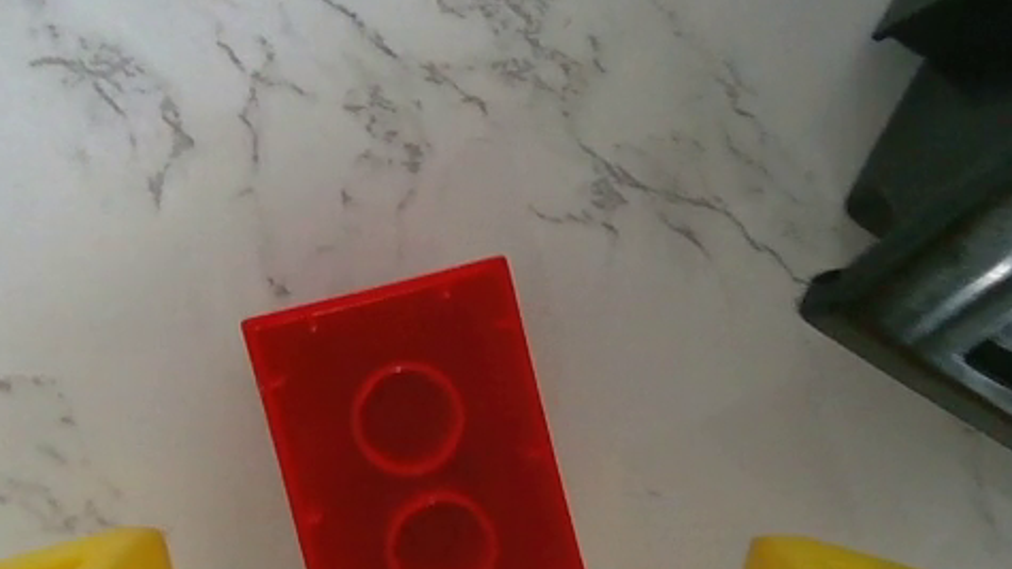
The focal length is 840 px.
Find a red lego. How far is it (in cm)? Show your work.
Pixel: (405, 420)
Edge pixels: (294, 521), (552, 453)
Apparent size = √((552 − 294)² + (521 − 453)²) = 267 px
Actual size ≈ 3.1 cm
Depth = focal length × actual size ÷ apparent size = 840 × 3.1 ÷ 267 = 9.8 cm
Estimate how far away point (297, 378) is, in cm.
9.6
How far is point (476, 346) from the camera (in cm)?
9.8
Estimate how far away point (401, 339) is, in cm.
9.7
